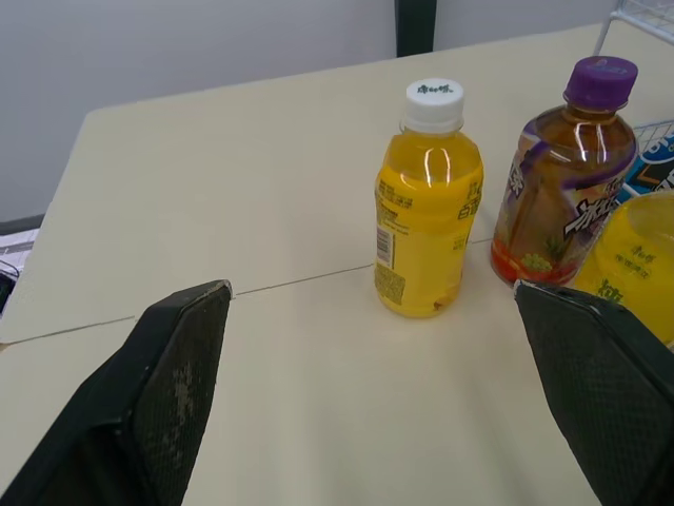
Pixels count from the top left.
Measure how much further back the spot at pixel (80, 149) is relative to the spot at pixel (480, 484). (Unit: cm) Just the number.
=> 30.2
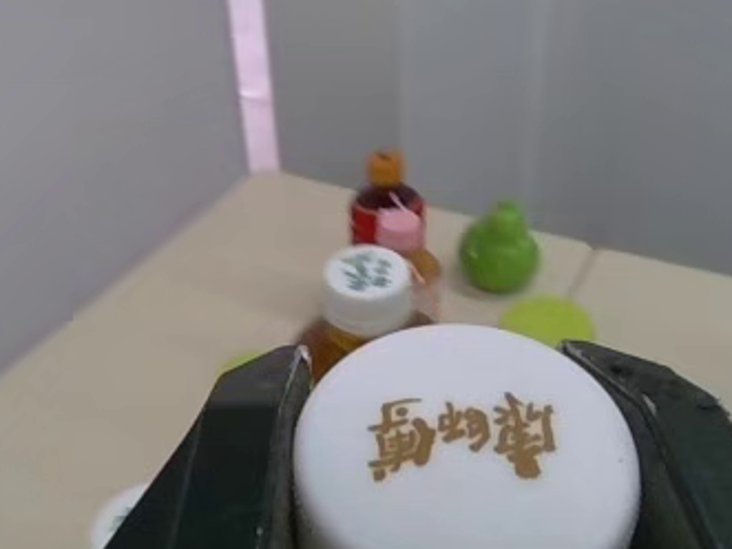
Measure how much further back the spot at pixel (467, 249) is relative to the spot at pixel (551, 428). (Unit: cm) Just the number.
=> 66.3
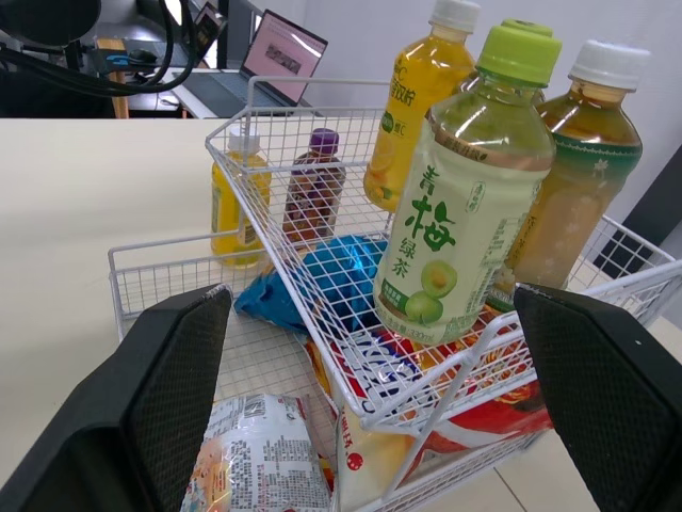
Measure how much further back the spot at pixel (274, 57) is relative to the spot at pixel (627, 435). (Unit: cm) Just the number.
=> 116.2
